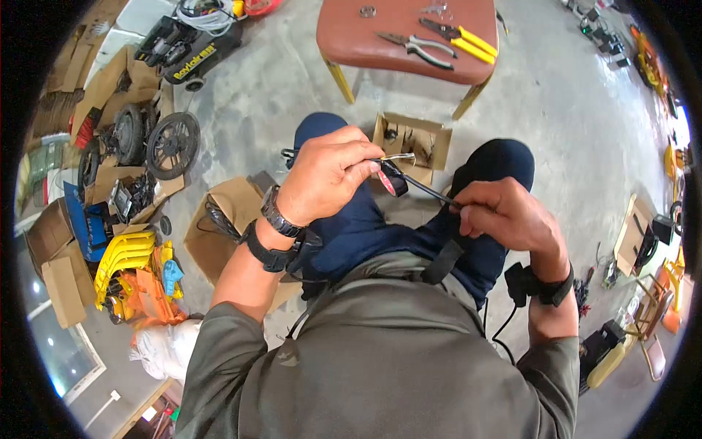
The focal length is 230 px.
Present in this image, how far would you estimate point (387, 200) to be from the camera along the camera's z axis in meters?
0.83

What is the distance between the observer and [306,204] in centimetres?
23.3

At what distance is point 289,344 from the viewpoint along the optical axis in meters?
0.23

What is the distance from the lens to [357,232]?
411mm

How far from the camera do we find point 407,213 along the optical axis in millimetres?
830

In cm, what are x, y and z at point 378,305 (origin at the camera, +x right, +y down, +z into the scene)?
(2.8, 10.4, 27.3)

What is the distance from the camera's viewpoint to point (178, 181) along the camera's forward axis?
96.0cm

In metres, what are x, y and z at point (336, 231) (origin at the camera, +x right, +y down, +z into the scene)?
(-0.037, 0.014, 0.400)

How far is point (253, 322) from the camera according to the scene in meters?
0.26

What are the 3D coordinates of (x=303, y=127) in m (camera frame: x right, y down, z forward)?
(-0.108, -0.196, 0.421)

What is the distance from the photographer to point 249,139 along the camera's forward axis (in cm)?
89.1

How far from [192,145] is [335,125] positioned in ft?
3.21

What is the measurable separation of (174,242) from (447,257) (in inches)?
65.38

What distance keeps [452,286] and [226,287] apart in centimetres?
34.3

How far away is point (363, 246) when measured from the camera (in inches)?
16.05

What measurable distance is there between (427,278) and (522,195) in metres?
0.19
